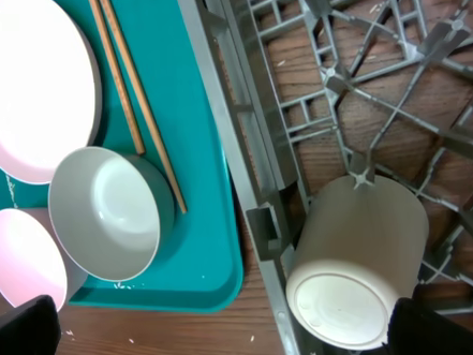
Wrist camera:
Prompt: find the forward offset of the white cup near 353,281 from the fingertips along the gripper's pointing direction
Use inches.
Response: 2.2

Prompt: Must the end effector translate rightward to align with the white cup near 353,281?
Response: Yes

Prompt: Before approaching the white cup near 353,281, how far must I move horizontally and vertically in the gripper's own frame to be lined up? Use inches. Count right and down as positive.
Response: [2.3, 1.3]

